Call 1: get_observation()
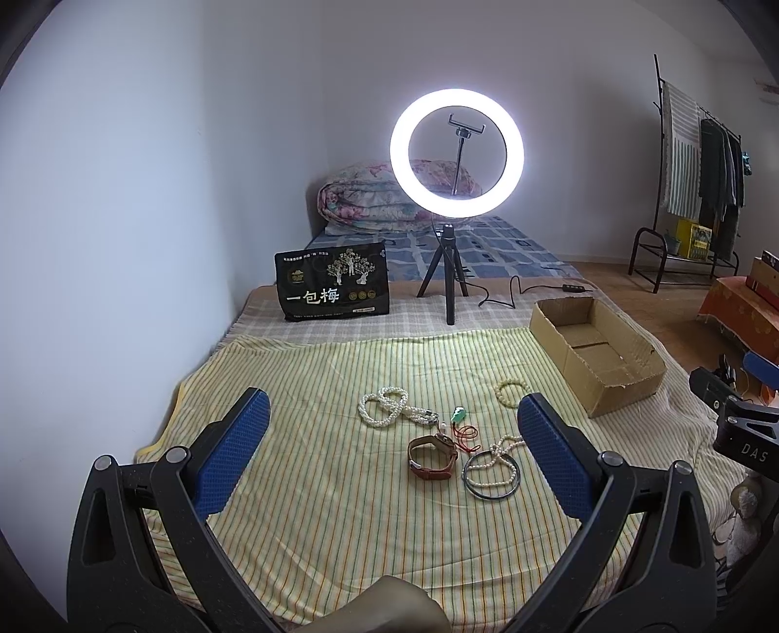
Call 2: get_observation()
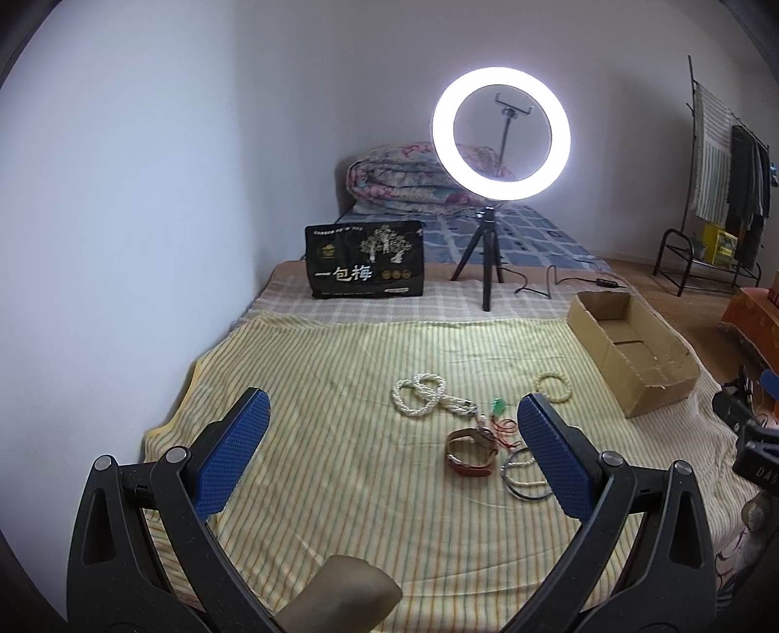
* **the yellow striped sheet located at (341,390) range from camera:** 389 mm
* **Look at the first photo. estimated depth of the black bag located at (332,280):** 619 mm
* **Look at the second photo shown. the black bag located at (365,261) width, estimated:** 151 mm
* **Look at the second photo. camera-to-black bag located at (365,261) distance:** 590 mm
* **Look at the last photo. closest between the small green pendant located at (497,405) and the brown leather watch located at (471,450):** the brown leather watch
